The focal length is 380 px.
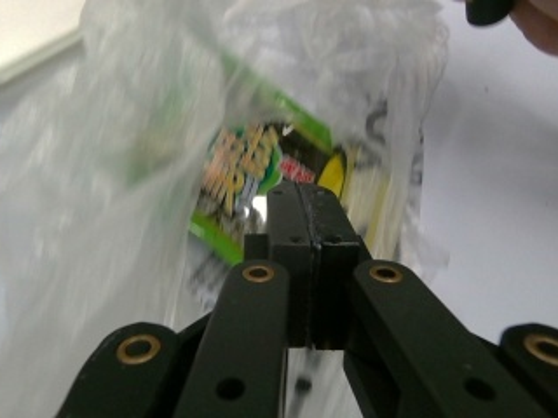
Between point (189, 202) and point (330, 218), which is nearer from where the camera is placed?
point (330, 218)

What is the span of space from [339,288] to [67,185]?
165 mm

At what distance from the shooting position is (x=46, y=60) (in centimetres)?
22.0

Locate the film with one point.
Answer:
(152, 175)

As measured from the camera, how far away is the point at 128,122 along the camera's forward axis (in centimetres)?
21.2

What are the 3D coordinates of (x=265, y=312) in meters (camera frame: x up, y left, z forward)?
(-0.017, 0.002, 0.063)

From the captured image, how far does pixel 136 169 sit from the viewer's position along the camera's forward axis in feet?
0.647

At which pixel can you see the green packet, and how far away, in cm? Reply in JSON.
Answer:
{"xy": [239, 171], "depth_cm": 20.0}

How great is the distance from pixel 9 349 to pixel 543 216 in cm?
33.0

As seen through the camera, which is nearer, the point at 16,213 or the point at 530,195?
the point at 16,213

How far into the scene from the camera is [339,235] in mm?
85

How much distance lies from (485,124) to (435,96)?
4.5cm

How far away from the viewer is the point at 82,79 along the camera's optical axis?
22.1 centimetres

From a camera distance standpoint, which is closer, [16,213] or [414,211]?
[16,213]

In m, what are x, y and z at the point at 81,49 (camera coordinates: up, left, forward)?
(0.100, 0.124, 0.230)

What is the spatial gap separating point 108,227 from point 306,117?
0.409 ft

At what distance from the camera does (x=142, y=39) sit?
24.3 centimetres

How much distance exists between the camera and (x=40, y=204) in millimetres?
187

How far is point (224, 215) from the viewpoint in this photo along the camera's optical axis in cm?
18.7
